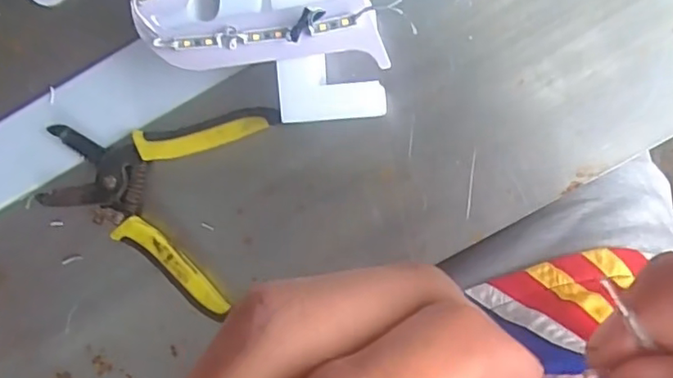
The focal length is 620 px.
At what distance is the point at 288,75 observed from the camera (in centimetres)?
33.7

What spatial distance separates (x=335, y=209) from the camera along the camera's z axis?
1.272 feet

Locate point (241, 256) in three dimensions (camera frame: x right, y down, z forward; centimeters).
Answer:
(-6.1, 4.4, 39.9)

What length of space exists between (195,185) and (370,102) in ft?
0.41

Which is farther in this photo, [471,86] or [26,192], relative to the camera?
[26,192]

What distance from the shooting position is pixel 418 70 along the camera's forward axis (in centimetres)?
36.8

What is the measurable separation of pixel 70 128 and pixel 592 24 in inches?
12.85

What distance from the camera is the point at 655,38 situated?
1.144ft

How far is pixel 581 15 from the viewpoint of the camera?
1.160 feet

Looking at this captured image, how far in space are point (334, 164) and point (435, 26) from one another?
103mm

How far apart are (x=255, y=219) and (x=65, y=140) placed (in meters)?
0.13

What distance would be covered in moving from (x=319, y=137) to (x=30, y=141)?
188mm

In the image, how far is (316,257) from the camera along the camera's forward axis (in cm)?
39.2

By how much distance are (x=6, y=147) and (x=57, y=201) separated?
4.9 centimetres

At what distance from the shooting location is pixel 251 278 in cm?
39.9

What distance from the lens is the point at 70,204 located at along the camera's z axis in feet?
1.32

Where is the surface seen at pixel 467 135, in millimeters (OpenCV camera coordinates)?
(79, -32, 370)

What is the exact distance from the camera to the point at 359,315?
0.10 metres

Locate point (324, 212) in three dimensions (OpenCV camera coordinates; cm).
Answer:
(-0.7, 1.5, 39.0)
